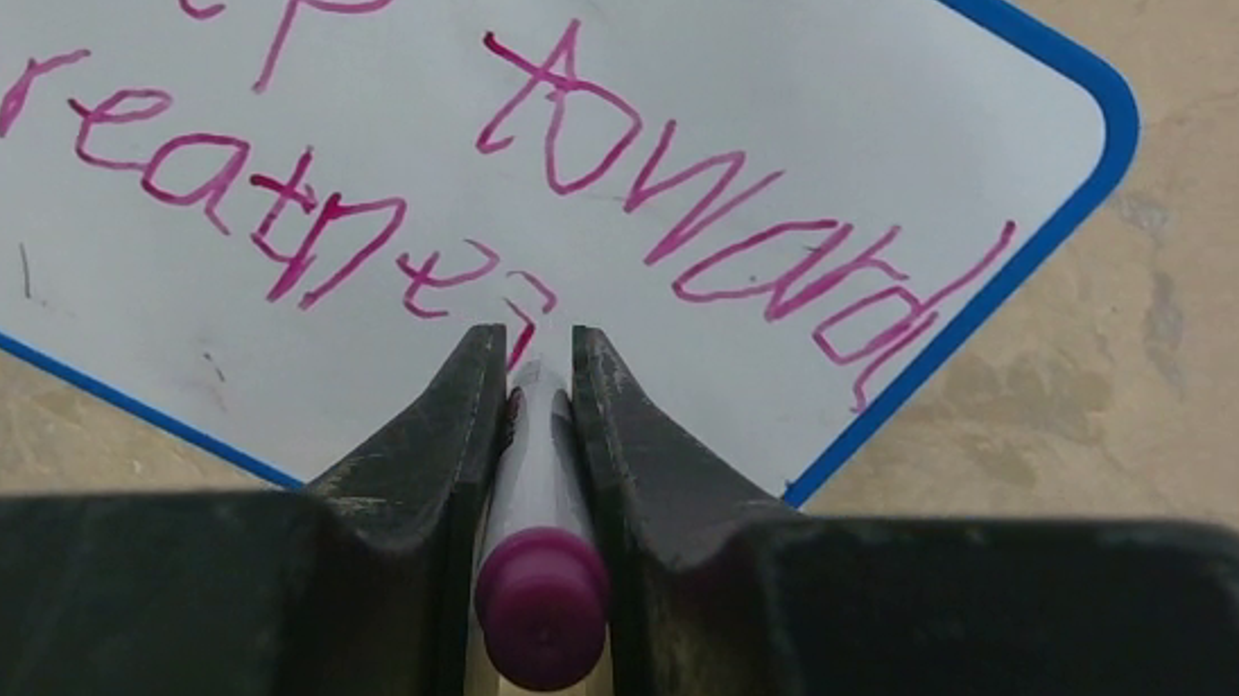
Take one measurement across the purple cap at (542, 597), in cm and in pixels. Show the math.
Actual size ≈ 1.4 cm
Edge pixels: (542, 527), (542, 690)
Size in the image = 690 - 527 = 163 px
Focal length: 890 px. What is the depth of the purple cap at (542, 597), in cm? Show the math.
Depth = focal length * actual size / size in the image = 890 * 1.4 / 163 = 7.6 cm
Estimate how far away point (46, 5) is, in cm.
20.4
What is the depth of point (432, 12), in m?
0.188
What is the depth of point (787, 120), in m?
0.185
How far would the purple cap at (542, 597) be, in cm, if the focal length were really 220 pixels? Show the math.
Depth = focal length * actual size / size in the image = 220 * 1.4 / 163 = 1.9 cm
